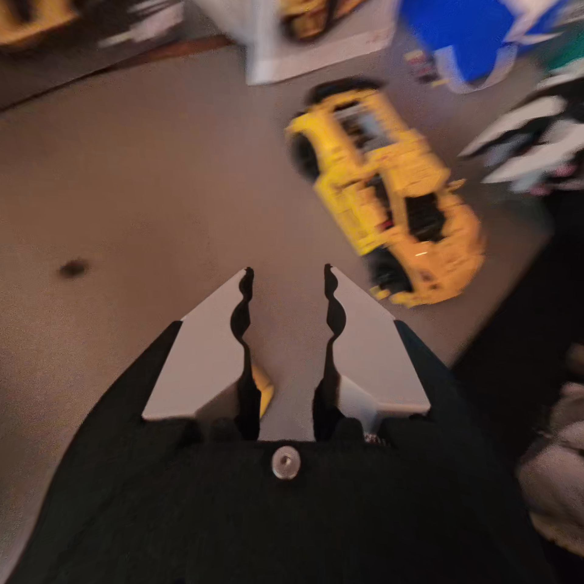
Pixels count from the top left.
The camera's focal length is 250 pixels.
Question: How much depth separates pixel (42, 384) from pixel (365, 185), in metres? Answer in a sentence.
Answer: The difference in camera distance, pixel (365, 185) minus pixel (42, 384), is 0.075 m.

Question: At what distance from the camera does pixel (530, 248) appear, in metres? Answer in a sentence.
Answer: The distance between the camera and pixel (530, 248) comes out to 0.373 m.

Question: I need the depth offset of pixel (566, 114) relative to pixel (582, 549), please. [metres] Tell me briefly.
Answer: The extra depth of pixel (566, 114) over pixel (582, 549) is 0.064 m.

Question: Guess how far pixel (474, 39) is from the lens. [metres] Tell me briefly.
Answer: The range from the camera to pixel (474, 39) is 0.401 m.

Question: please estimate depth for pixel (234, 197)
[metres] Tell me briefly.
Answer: The distance from the camera to pixel (234, 197) is 0.269 m.

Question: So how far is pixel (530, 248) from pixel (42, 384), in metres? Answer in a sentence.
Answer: A straight line from pixel (530, 248) to pixel (42, 384) would be 0.597 m long.

